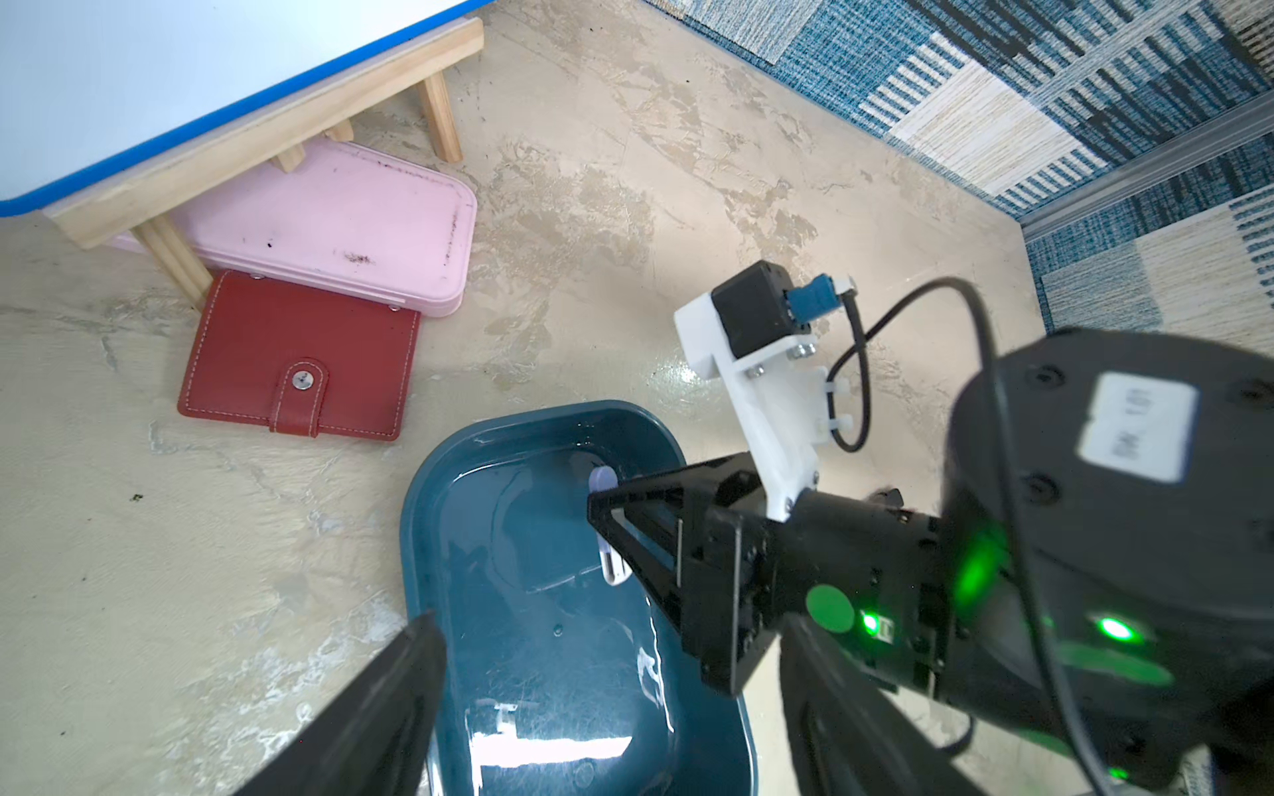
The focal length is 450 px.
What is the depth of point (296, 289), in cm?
25.5
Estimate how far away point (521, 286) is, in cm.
33.2
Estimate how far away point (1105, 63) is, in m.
0.532
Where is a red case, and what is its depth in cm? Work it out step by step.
Pixel: (276, 330)
Opposite edges: (286, 432), (312, 288)
Span in the image = √((312 - 286)² + (432 - 288)²) = 146 px
True span ≈ 7.9 cm
Depth = focal length × true span / span in the image = 450 × 7.9 / 146 = 24.3 cm
